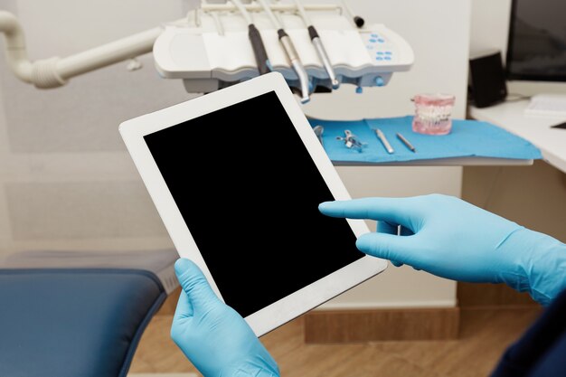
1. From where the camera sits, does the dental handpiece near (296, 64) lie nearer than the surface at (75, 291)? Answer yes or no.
Yes
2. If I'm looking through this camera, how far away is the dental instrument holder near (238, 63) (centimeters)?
About 158.8 centimeters
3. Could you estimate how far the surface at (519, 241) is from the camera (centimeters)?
About 127.5 centimeters
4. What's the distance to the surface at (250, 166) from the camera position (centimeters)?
About 132.9 centimeters
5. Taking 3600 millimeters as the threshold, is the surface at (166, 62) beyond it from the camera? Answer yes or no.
No
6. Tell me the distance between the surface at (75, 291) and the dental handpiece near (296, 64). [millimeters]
About 681 millimeters
